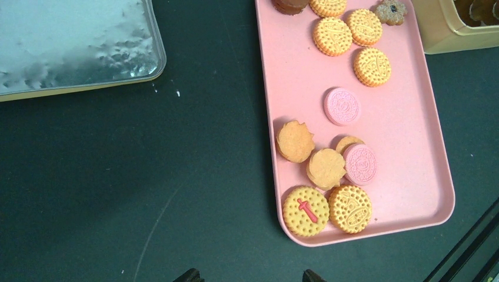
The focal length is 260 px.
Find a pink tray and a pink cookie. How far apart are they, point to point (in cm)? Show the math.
Pink tray: pixel (397, 126), depth ~ 30.5 cm
Pink cookie: pixel (342, 105), depth ~ 28.3 cm
Difference across the image ~ 7.7 cm
Depth difference = 30.5 - 28.3 = 2.2 cm
Total distance = sqrt(difference across the image**2 + depth difference**2) = sqrt(7.7**2 + 2.2**2) = 8.0 cm
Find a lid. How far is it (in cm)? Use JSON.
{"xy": [77, 43], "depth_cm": 22.7}
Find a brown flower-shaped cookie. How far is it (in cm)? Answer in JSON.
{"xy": [390, 12], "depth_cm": 32.4}
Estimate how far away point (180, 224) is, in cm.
22.7
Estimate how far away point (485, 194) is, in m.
0.324
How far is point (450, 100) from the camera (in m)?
0.339
